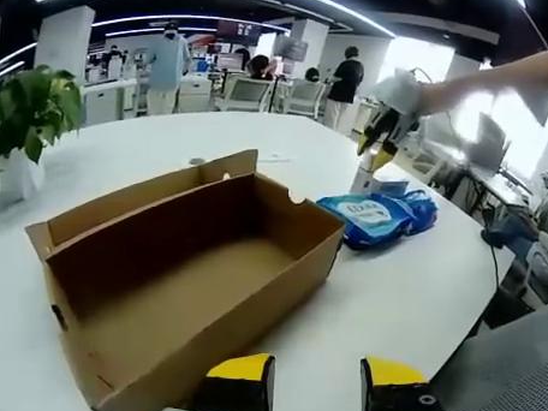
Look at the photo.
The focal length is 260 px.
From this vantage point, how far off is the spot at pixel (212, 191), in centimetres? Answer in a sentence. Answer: The spot at pixel (212, 191) sits 31.6 cm from the camera.
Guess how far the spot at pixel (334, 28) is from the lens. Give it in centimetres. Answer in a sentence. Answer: The spot at pixel (334, 28) sits 477.1 cm from the camera.
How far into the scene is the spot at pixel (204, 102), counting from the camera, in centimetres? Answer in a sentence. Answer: From the lens, the spot at pixel (204, 102) is about 280.3 cm away.
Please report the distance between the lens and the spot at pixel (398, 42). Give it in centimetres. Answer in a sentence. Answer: Measured from the camera, the spot at pixel (398, 42) is 389.7 cm away.
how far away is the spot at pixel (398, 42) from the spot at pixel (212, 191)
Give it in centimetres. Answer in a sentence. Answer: The direct distance between the spot at pixel (212, 191) and the spot at pixel (398, 42) works out to 546.7 cm.
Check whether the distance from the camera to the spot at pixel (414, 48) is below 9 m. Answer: Yes
